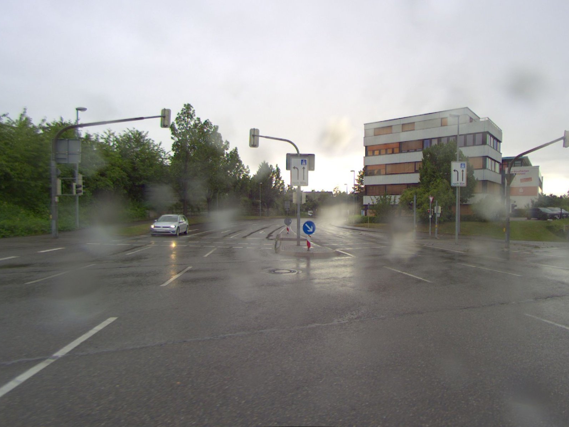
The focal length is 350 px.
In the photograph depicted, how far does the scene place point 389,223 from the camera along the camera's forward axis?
43.8 meters

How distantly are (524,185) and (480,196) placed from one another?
37.1 metres

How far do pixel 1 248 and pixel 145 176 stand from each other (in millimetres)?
28054

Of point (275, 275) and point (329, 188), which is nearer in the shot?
point (275, 275)

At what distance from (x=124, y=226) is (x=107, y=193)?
39.5 feet

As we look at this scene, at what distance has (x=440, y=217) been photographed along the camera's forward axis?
134 feet

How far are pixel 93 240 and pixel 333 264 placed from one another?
11770mm

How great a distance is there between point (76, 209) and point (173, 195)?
19081 millimetres

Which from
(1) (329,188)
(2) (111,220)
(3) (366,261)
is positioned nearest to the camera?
(3) (366,261)

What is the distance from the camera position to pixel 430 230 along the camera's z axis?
39.6 metres

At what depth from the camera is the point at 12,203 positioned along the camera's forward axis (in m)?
22.9

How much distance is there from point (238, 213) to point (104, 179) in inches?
1448

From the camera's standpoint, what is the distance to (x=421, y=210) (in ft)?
136

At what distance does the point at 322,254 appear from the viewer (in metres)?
15.0

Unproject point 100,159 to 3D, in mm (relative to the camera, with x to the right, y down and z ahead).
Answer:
(-17861, -4999, 34871)

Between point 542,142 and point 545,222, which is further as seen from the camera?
point 545,222

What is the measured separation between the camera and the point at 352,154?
18.8 metres

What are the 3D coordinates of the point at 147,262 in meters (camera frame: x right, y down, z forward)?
(-4.20, 1.45, 10.98)

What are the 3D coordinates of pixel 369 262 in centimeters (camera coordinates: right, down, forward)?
(302, 166, 1231)

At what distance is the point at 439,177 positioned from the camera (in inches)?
1625

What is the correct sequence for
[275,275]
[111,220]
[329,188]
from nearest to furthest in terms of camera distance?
[275,275] → [329,188] → [111,220]

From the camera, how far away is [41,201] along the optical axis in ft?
81.5

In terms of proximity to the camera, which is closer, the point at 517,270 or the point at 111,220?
the point at 517,270
